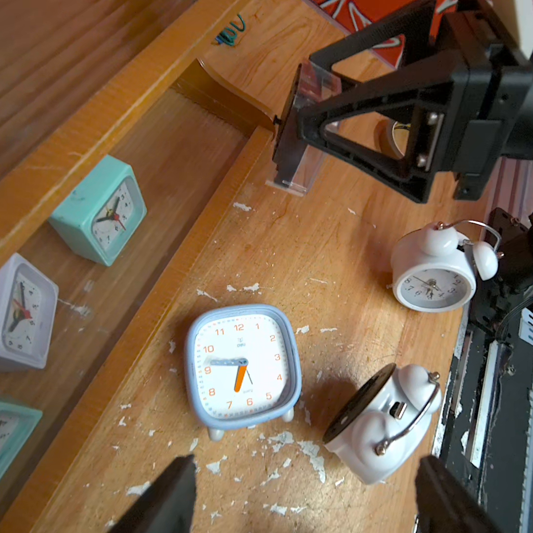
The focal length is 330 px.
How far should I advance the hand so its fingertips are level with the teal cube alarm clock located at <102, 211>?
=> approx. 16.8 cm
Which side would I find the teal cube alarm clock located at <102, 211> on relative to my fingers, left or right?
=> left
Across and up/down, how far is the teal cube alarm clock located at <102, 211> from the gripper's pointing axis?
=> 14.2 cm left; 2.6 cm up
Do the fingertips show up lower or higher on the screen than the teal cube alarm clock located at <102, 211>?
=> lower
